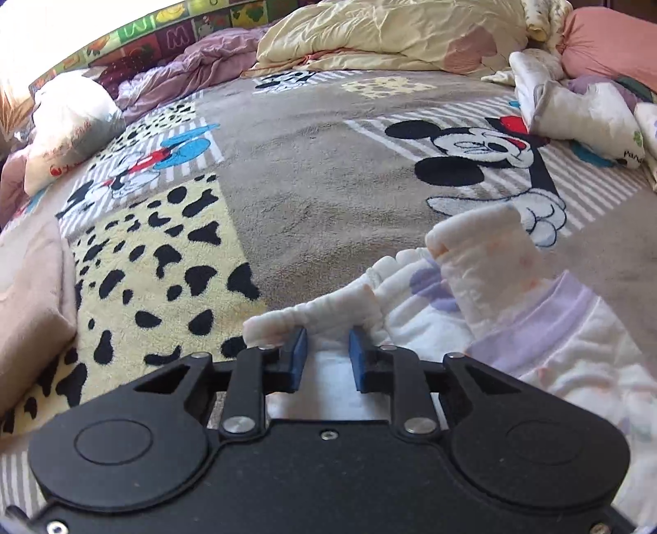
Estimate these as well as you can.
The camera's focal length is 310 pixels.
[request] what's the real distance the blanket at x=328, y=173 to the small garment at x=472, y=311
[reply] approx 0.200m
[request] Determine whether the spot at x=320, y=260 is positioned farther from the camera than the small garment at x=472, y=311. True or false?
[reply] True
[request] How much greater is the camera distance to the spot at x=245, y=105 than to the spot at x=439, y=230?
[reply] Roughly 0.416m.
